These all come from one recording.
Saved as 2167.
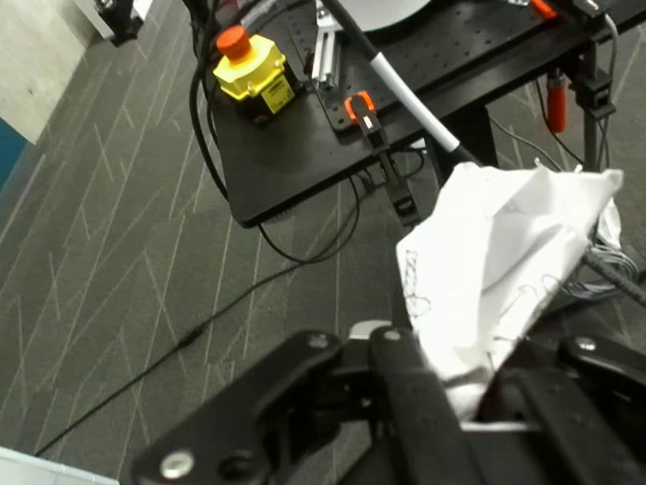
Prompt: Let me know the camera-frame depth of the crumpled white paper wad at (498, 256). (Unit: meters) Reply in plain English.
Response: The distance from the camera to the crumpled white paper wad at (498, 256) is 0.13 m.

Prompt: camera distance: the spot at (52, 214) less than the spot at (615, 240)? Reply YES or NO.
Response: NO

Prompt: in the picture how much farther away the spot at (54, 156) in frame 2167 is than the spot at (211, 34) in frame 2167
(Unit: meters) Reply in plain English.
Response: The front-to-back separation from the spot at (211, 34) in frame 2167 back to the spot at (54, 156) in frame 2167 is 1.76 m.

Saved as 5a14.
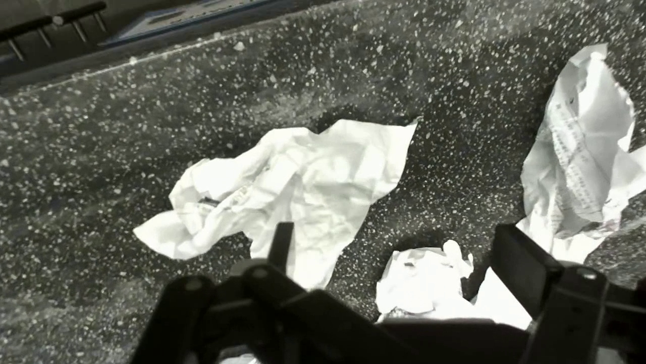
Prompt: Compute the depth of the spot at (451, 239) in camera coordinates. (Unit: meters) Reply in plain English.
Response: The spot at (451, 239) sits 0.30 m from the camera.

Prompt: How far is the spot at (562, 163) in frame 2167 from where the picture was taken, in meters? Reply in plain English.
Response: Seen from the camera, the spot at (562, 163) in frame 2167 lies at a depth of 1.26 m.

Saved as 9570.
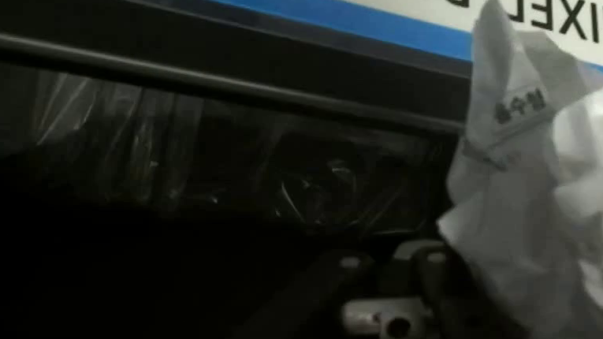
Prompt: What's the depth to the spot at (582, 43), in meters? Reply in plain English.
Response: The spot at (582, 43) is at a depth of 0.21 m.

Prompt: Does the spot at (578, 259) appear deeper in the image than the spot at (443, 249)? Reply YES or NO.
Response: NO

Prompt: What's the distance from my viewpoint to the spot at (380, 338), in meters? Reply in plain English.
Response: From where the picture was taken, the spot at (380, 338) is about 0.12 m away.

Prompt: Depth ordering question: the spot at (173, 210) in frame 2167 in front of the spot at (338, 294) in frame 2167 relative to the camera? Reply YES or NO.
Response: NO

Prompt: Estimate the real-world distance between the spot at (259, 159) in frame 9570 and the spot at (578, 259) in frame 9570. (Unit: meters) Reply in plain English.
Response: Taking depth into account, the spot at (259, 159) in frame 9570 and the spot at (578, 259) in frame 9570 are 0.47 m apart.

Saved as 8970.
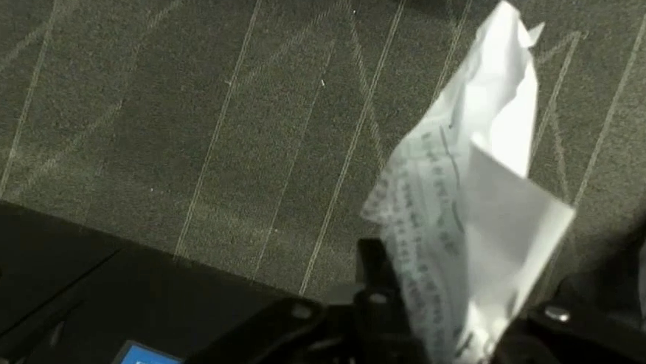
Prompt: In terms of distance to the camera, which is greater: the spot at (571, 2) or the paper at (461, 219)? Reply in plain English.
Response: Comparing the paper at (461, 219) and the spot at (571, 2), the more distant object is the spot at (571, 2).

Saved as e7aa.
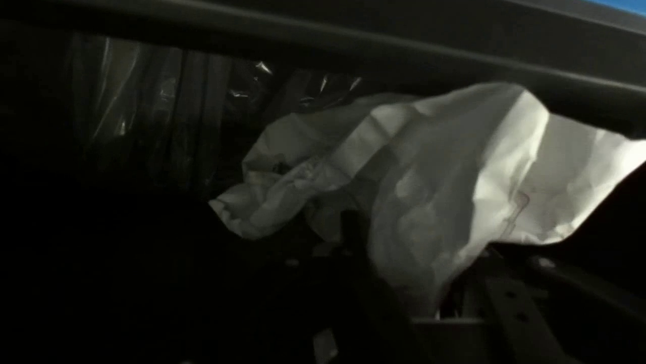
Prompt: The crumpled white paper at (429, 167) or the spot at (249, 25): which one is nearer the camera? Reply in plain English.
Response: Of the crumpled white paper at (429, 167) and the spot at (249, 25), the one in front from the camera's view is the spot at (249, 25).

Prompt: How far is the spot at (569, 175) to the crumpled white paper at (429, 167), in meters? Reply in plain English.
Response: The direct distance between the spot at (569, 175) and the crumpled white paper at (429, 167) works out to 0.05 m.

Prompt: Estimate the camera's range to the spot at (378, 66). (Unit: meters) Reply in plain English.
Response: The estimated depth of the spot at (378, 66) from the camera is 0.09 m.

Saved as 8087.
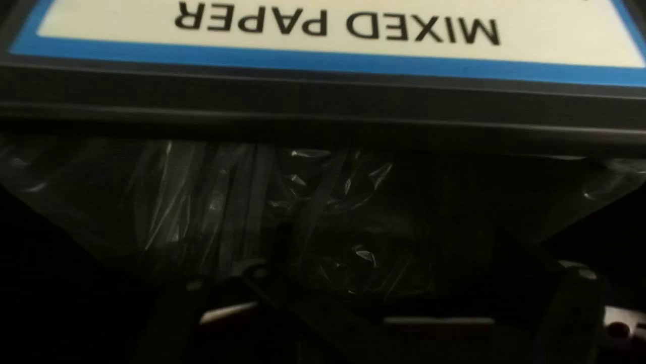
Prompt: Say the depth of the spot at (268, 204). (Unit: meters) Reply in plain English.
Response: The scene depth at the spot at (268, 204) is 0.53 m.

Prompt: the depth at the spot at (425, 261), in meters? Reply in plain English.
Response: Seen from the camera, the spot at (425, 261) lies at a depth of 0.51 m.

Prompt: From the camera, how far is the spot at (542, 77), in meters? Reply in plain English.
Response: From where the picture was taken, the spot at (542, 77) is about 0.16 m away.

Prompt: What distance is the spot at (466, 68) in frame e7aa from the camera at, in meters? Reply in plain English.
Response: From the lens, the spot at (466, 68) in frame e7aa is about 0.10 m away.

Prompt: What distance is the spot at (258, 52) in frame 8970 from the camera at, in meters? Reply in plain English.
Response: The spot at (258, 52) in frame 8970 sits 0.91 m from the camera.

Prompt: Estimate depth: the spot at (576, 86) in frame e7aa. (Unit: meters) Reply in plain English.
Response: Along the camera's viewing axis, the spot at (576, 86) in frame e7aa is 0.11 m out.

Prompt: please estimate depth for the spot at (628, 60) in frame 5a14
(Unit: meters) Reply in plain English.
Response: The distance from the camera to the spot at (628, 60) in frame 5a14 is 0.25 m.

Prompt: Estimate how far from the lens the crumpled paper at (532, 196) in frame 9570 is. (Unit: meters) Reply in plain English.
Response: The distance between the lens and the crumpled paper at (532, 196) in frame 9570 is 0.11 m.

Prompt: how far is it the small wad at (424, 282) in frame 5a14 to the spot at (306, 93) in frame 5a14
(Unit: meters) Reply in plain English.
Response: Between the small wad at (424, 282) in frame 5a14 and the spot at (306, 93) in frame 5a14, the distance is 0.17 m.

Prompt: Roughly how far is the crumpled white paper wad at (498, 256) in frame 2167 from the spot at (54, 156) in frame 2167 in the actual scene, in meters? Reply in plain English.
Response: The distance from the crumpled white paper wad at (498, 256) in frame 2167 to the spot at (54, 156) in frame 2167 is 2.78 m.

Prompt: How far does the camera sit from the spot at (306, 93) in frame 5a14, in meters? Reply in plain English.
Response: The depth of the spot at (306, 93) in frame 5a14 is 0.22 m.

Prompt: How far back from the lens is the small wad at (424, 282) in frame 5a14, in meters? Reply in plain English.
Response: Relative to the camera, the small wad at (424, 282) in frame 5a14 sits at a depth of 0.28 m.

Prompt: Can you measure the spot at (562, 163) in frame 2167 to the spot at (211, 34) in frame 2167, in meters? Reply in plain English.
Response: The segment joining the spot at (562, 163) in frame 2167 and the spot at (211, 34) in frame 2167 has a length of 0.95 m.

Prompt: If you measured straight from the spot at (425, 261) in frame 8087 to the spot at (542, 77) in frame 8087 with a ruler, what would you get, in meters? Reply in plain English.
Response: The distance of the spot at (425, 261) in frame 8087 from the spot at (542, 77) in frame 8087 is about 0.38 m.

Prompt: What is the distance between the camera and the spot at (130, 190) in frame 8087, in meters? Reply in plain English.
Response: The estimated depth of the spot at (130, 190) in frame 8087 from the camera is 0.34 m.

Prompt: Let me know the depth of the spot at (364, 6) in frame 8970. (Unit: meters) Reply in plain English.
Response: Relative to the camera, the spot at (364, 6) in frame 8970 sits at a depth of 0.93 m.

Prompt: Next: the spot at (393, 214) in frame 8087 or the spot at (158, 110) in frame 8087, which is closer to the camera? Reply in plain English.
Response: In the comparison between the spot at (393, 214) in frame 8087 and the spot at (158, 110) in frame 8087, the closer to the camera is the spot at (158, 110) in frame 8087.

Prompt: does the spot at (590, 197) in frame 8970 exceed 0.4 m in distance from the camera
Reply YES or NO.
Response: YES

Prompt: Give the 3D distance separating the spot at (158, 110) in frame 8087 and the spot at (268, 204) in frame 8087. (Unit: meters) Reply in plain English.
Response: The vector from the spot at (158, 110) in frame 8087 to the spot at (268, 204) in frame 8087 has a length of 0.39 m.

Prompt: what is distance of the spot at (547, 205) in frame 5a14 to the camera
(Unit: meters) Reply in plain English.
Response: The spot at (547, 205) in frame 5a14 has a depth from the camera of 0.27 m.

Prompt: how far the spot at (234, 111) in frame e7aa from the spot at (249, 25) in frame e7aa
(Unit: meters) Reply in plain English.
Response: The spot at (249, 25) in frame e7aa lies at a distance from the spot at (234, 111) in frame e7aa of about 0.38 m.

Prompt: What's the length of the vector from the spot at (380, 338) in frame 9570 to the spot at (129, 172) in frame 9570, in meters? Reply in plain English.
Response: The direct distance between the spot at (380, 338) in frame 9570 and the spot at (129, 172) in frame 9570 works out to 0.44 m.

